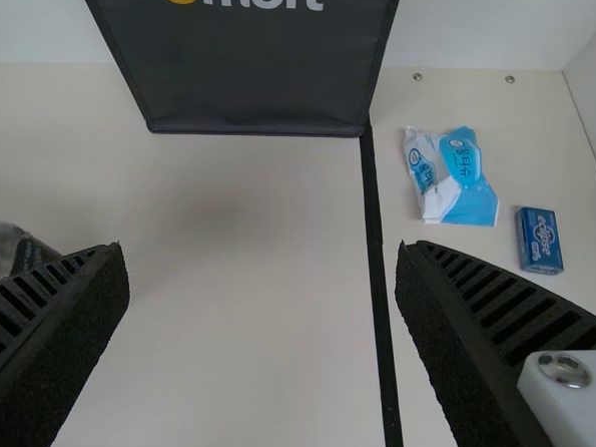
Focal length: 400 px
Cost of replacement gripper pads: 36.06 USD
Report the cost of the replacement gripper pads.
The replacement gripper pads cost 36.06 USD.
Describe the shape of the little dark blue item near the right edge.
It is a small rectangular box.
Quick one: depth of the surface at (202,295)? [m] Tell me briefly.
About 0.436 metres from the camera.
Which has the larger depth value, the surface at (501,183) or the surface at (136,400)? Tell me briefly.
The surface at (501,183) is the farther one.
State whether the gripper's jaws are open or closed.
The jaws are open, with a wide gap between them.
Could you estimate how far the spot at (4,255) is from the camera? [m] Tell me briefly.
0.279 metres.
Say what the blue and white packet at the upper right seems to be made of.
It seems to be made of thin, flexible plastic.
